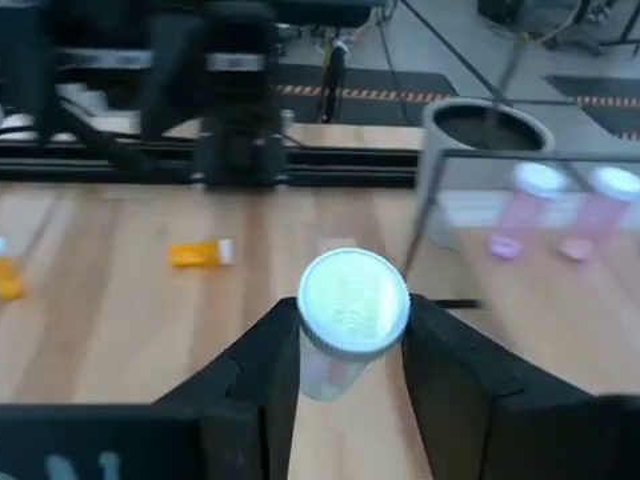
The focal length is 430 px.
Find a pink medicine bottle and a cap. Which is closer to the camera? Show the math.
Pink medicine bottle: pixel (538, 180), depth ~ 25.1 cm
Cap: pixel (355, 294), depth ~ 9.3 cm
Compare the depths: 9.3 < 25.1
Closer: cap
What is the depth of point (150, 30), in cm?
24.2
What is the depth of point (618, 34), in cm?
385.9
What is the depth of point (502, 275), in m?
0.278
